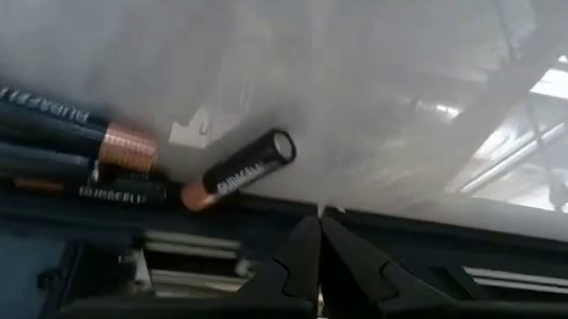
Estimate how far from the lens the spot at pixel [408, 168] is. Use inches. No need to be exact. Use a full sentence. The camera is separated from the spot at pixel [408, 168] by 4 in.
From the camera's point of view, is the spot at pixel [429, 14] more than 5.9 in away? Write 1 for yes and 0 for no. 0
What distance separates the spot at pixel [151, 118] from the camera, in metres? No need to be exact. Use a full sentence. Along the camera's viewing axis, the spot at pixel [151, 118] is 0.09 m out.
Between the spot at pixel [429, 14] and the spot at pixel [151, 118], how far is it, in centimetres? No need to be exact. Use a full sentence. The distance of the spot at pixel [151, 118] from the spot at pixel [429, 14] is about 7 cm.
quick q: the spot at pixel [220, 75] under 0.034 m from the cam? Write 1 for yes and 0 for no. 0
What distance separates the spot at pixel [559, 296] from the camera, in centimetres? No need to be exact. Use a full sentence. Looking through the camera, the spot at pixel [559, 296] is about 16 cm away.
